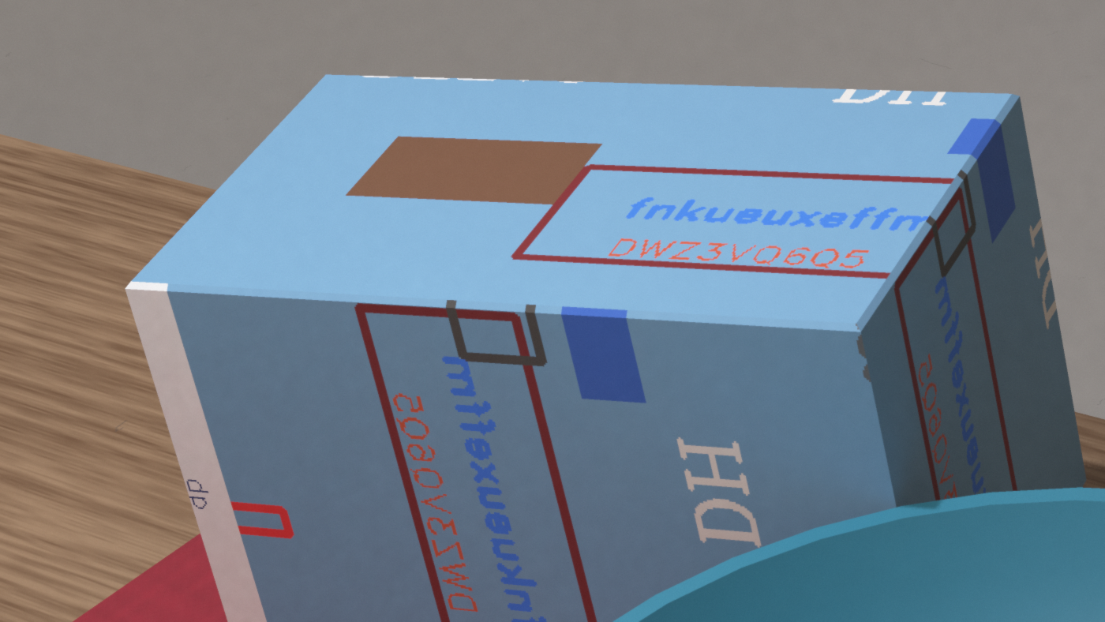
How far away from the viewer does point [592, 78] sit in cm? Number only.
267.3
How far back from the lens is the box near [595, 338] in cm? Number only.
54.9
Checking: how far is point [898, 465] from my camera right now in cm? Number only.
54.2
Estimate how far from the lens point [565, 418] is. Use cm. Number only.
56.0
